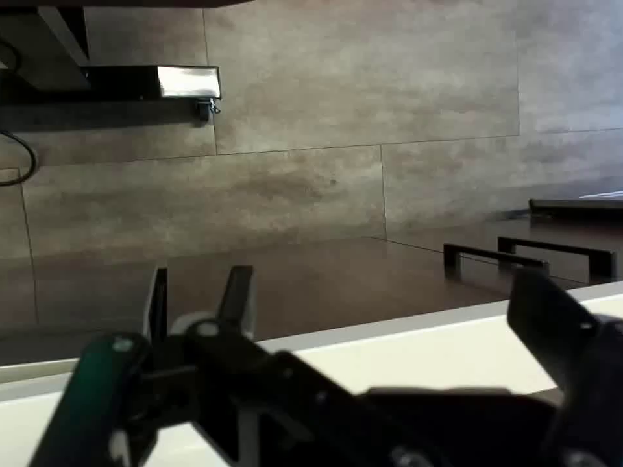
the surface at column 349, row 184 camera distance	1.21 m
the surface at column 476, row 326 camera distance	0.45 m
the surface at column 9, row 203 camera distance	0.98 m
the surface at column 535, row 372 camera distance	0.47 m
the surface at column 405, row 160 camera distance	1.26 m
